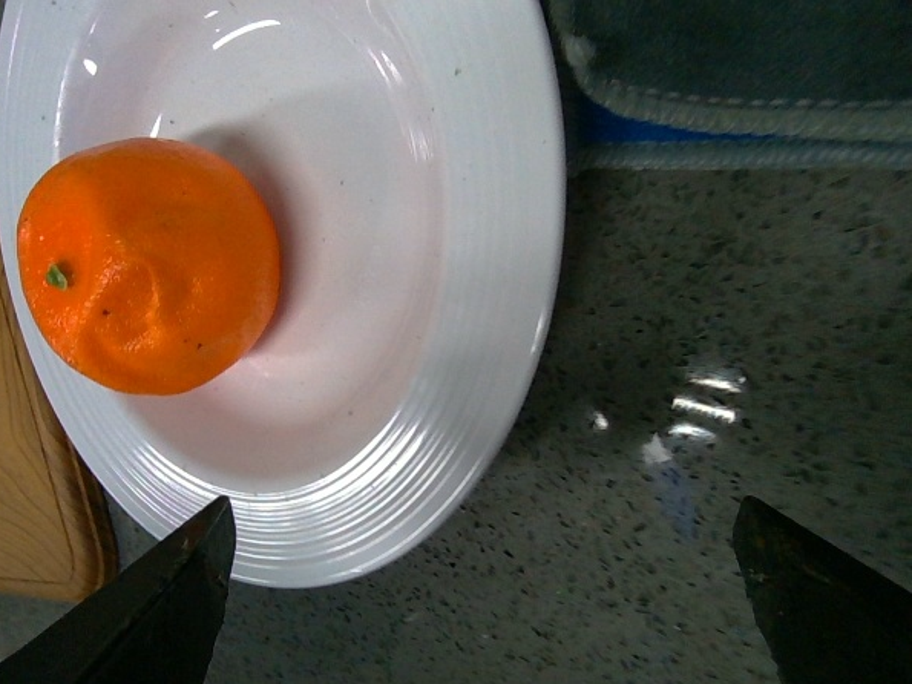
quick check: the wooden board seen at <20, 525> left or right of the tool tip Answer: Left.
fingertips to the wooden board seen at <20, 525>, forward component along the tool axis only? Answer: ~15.5 centimeters.
